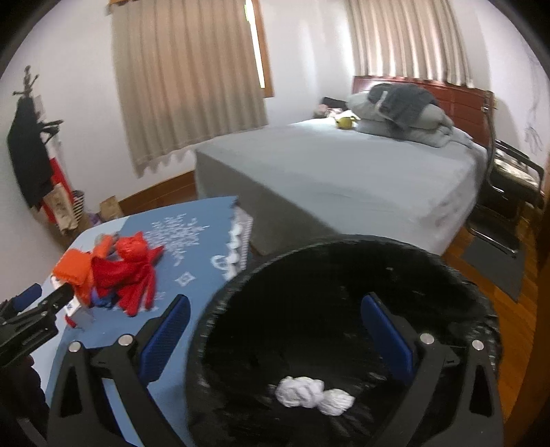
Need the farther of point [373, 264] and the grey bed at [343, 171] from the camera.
grey bed at [343, 171]
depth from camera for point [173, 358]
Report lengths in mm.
189
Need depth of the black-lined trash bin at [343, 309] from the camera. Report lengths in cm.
29.5
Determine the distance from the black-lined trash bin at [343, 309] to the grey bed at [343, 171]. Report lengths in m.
0.506
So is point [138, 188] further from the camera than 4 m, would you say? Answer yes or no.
no
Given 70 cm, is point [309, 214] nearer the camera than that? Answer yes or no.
yes
